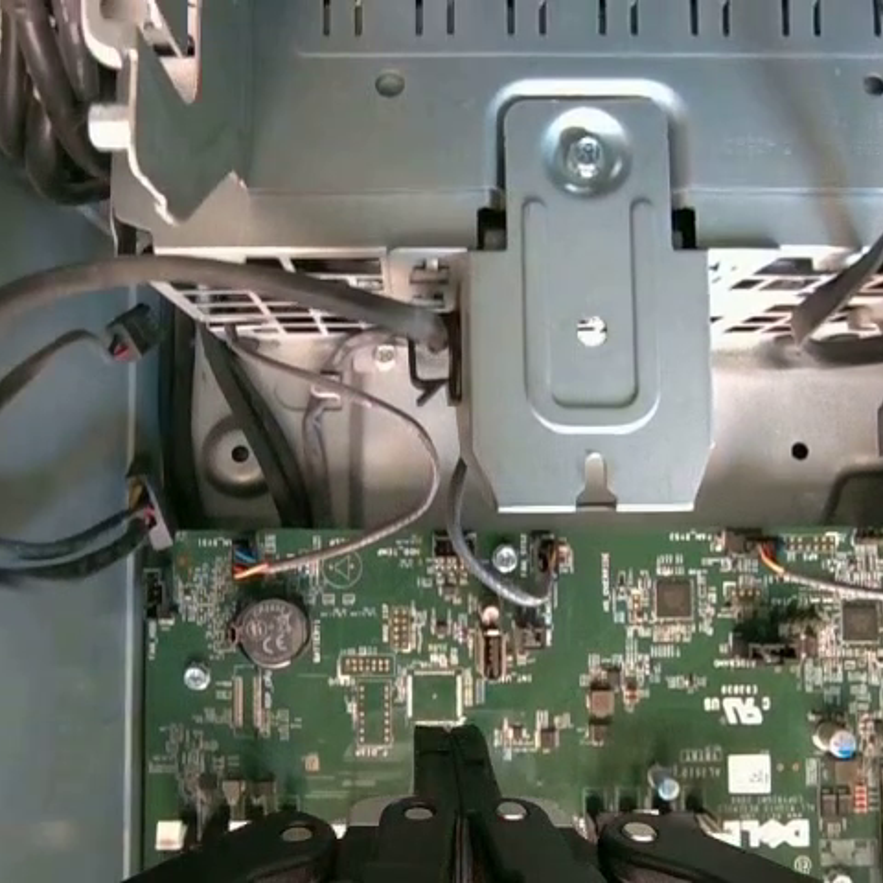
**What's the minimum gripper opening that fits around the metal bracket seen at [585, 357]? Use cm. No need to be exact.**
5 cm

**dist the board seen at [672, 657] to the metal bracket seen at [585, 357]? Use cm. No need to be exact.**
12 cm

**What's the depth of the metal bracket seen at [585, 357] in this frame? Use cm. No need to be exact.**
14 cm

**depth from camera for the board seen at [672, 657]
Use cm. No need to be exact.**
22 cm

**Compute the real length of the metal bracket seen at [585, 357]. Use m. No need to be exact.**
0.08 m

